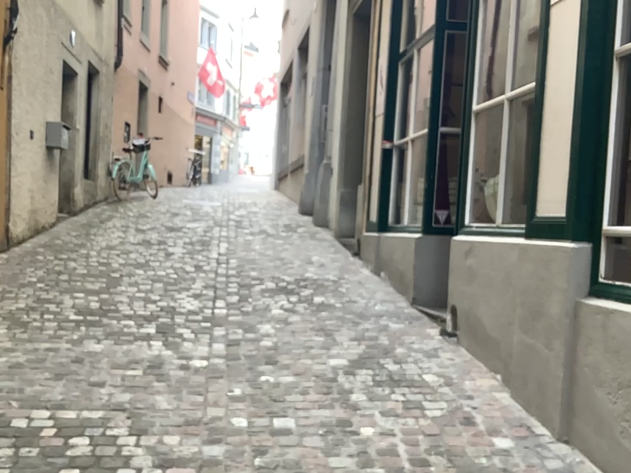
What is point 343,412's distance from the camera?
3.74 metres

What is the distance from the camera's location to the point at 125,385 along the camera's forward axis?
3.98 m

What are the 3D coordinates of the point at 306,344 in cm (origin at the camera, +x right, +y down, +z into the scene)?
(-6, 65, 489)

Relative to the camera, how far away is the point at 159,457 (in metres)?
3.15

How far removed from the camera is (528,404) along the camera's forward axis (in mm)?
3846

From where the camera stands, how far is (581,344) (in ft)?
11.1

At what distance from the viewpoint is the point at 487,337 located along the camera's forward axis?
14.9ft

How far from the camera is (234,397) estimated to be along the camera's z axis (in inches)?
153

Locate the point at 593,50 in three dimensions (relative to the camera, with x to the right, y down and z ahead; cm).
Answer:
(116, -78, 349)

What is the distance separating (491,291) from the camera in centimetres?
452

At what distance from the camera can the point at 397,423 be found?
11.9 feet

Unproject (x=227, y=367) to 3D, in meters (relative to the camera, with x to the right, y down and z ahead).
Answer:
(-0.48, 0.71, 4.37)
